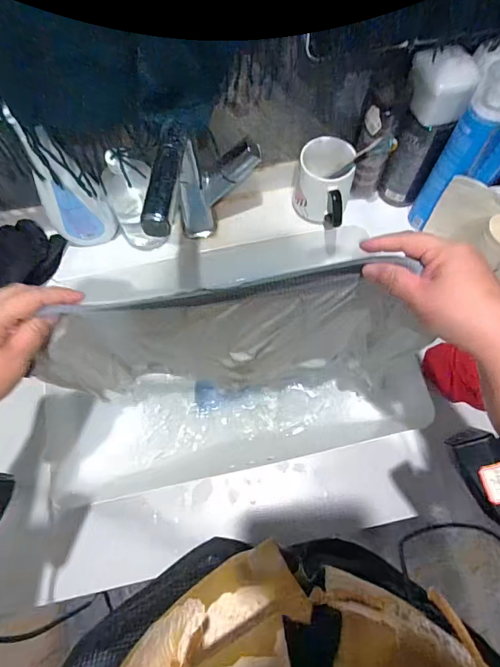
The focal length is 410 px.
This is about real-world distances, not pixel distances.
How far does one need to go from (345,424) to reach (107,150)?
502 mm

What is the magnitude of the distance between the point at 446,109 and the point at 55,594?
0.761 metres

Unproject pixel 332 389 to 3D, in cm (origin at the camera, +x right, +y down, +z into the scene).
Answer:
(13.3, 9.0, 66.7)

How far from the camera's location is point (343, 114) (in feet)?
1.970

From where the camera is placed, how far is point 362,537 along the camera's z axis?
20.47 inches

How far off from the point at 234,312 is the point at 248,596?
0.780ft

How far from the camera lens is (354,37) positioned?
0.520 metres

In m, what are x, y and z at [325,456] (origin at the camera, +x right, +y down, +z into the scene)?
(0.103, 0.168, 0.564)

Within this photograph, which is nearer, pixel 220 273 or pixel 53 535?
pixel 53 535

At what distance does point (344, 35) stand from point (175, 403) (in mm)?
562

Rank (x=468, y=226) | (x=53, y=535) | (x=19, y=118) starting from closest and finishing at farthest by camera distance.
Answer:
(x=19, y=118)
(x=53, y=535)
(x=468, y=226)

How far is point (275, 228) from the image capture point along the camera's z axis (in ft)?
2.227

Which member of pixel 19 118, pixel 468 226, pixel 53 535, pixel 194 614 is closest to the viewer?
pixel 194 614

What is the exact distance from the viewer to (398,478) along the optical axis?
0.541 metres

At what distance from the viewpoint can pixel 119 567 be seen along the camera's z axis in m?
0.521

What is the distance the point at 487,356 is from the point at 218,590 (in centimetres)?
27.0

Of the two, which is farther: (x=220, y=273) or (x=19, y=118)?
(x=220, y=273)

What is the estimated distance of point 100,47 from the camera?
1.438 feet

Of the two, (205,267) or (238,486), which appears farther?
(205,267)

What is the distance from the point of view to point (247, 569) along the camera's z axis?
325 mm

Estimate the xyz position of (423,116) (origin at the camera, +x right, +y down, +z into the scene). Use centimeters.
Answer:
(22.4, -28.0, 53.2)

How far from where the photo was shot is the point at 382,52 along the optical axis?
535 mm

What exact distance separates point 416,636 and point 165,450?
44.2 centimetres
